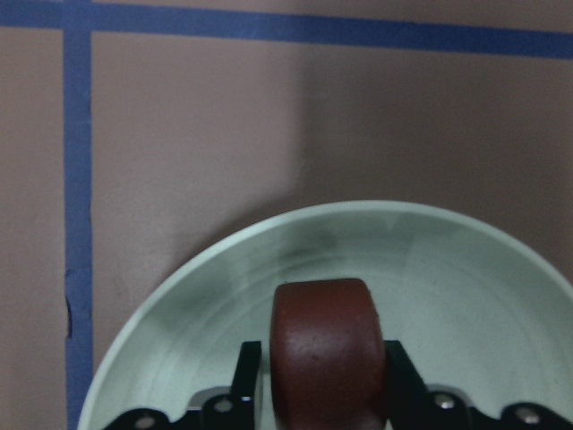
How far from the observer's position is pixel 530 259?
0.140 meters

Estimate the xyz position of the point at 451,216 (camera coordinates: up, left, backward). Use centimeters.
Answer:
(-0.1, -5.3, -13.7)

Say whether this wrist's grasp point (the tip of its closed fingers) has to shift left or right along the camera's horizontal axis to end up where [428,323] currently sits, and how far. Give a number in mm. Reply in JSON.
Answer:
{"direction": "right", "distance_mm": 43}

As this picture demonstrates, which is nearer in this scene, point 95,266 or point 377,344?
point 377,344

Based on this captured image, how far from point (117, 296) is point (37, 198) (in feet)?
0.152

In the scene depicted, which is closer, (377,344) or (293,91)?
(377,344)

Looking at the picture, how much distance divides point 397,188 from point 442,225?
0.087 feet

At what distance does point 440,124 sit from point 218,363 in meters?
0.125

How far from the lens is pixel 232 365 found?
159 millimetres

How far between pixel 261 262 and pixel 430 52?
0.101 m

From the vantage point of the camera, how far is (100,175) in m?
0.152

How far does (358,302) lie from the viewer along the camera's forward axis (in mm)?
137

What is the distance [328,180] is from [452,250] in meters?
0.052

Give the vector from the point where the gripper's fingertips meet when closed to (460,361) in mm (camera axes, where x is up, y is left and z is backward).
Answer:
(-1, -57, -6)

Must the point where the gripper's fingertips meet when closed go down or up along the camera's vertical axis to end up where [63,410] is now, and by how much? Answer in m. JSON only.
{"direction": "down", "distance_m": 0.018}

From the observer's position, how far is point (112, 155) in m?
0.152

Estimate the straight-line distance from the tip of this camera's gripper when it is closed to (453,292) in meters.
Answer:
0.059

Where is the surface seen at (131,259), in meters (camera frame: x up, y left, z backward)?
(-0.017, 0.060, -0.156)

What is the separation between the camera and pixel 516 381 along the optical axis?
0.167 m

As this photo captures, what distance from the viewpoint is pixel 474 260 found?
152mm

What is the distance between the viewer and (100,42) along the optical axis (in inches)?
5.81

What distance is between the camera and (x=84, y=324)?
0.517 ft

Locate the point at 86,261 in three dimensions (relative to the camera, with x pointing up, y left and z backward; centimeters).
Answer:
(-1.8, 7.7, -15.5)

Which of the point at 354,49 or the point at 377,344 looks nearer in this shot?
the point at 377,344
